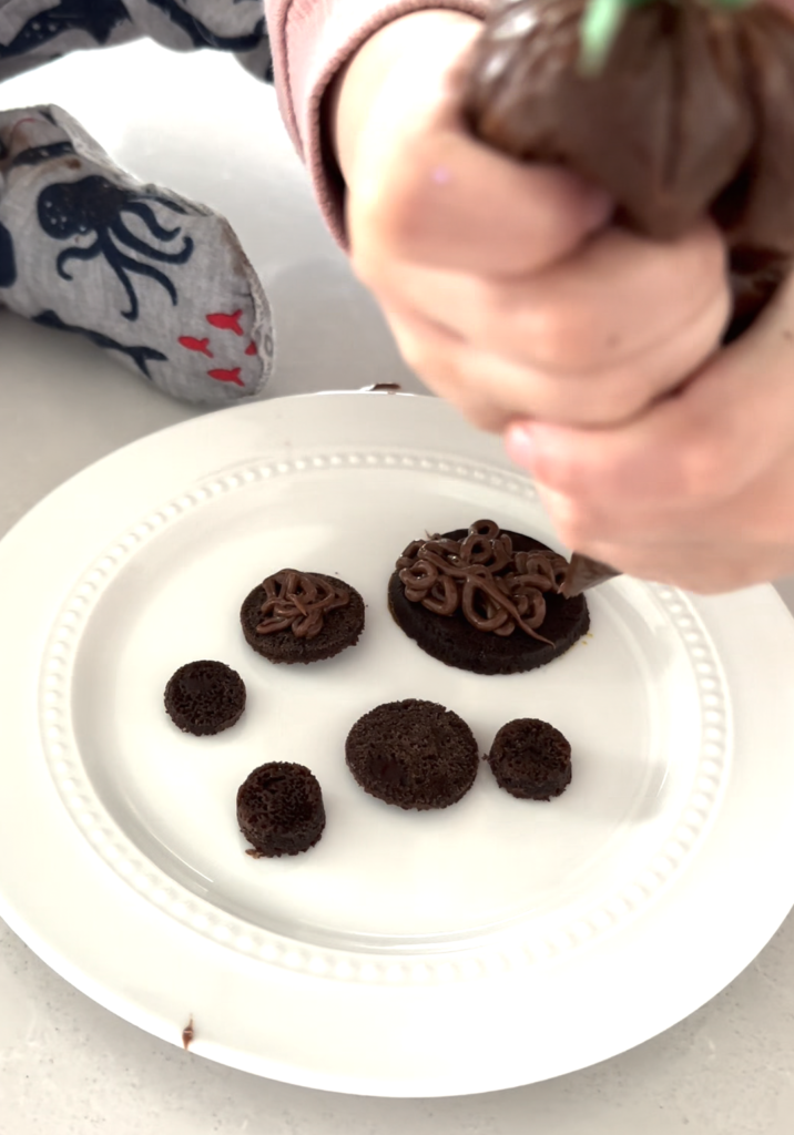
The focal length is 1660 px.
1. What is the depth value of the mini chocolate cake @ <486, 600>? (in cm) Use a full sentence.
The mini chocolate cake @ <486, 600> sits 51.7 cm from the camera.
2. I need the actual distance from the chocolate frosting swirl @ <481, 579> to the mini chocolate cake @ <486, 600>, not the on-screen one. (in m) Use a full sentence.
A string stretched from the chocolate frosting swirl @ <481, 579> to the mini chocolate cake @ <486, 600> would measure 0.007 m.
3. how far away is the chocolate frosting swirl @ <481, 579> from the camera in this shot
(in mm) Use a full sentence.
From the lens, the chocolate frosting swirl @ <481, 579> is about 517 mm away.
